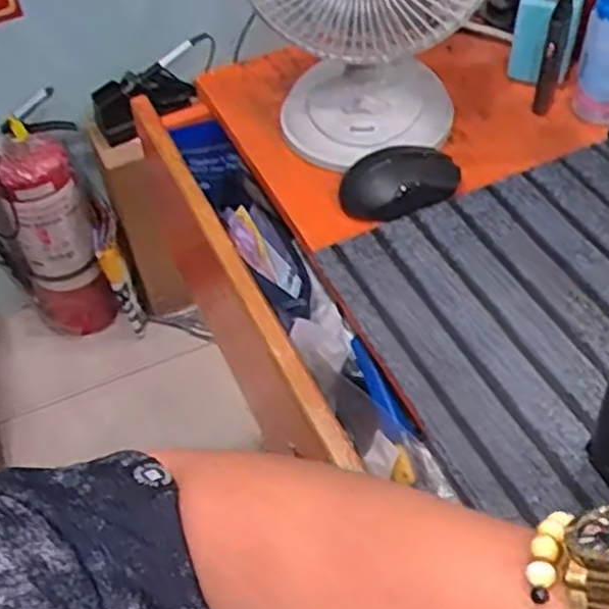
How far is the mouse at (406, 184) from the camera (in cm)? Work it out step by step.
Edge pixels: (339, 203), (453, 161)
Actual size ≈ 10.1 cm
Apparent size = sqrt((453 - 339)^2 + (203 - 161)^2) = 121 px
Focal length ≈ 770 px
Distance from the camera = focal length * actual size / apparent size = 770 * 10.1 / 121 = 64.3 cm
